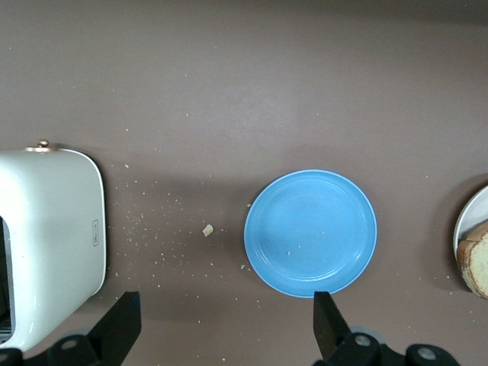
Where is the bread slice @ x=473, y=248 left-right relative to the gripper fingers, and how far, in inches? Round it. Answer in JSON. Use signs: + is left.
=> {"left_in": -13}
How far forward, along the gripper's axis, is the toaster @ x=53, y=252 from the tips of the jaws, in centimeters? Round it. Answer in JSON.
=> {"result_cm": 16}
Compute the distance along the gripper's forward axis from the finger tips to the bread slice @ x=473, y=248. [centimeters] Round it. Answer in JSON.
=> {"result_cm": 26}
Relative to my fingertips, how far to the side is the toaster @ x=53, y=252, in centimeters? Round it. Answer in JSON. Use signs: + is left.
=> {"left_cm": 21}
